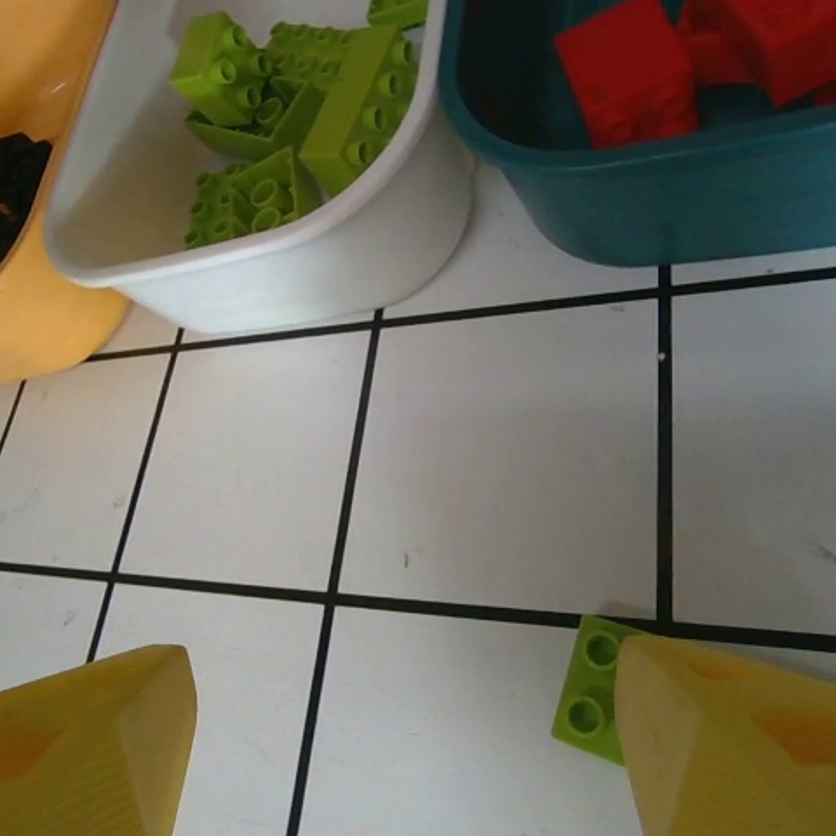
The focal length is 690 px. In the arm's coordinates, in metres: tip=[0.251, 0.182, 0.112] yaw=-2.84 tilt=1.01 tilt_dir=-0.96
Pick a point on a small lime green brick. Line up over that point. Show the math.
Small lime green brick: pixel (591, 688)
Spot straight below the gripper: (566, 722)
Gap right in the picture ≈ 0.006 m
Gap up in the picture ≈ 0.007 m
Picture right, in the arm's axes = (cos(yaw), sin(yaw)) = (cos(-2.84), sin(-2.84)) = (-0.955, -0.297)
Picture up, in the arm's axes = (-sin(yaw), cos(yaw)) = (0.297, -0.955)
Move = gap right × picture right + gap up × picture up = 0.006 × (-0.955, -0.297) + 0.007 × (0.297, -0.955) = (-0.004, -0.008) m
Target = tip + move = (0.251, 0.182) + (-0.004, -0.008) = (0.247, 0.174) m
Length of the move = √((-0.004)² + (-0.008)²) = 0.009 m
Already lined up (within 0.02 m)? 0.009 < 0.02, so yes
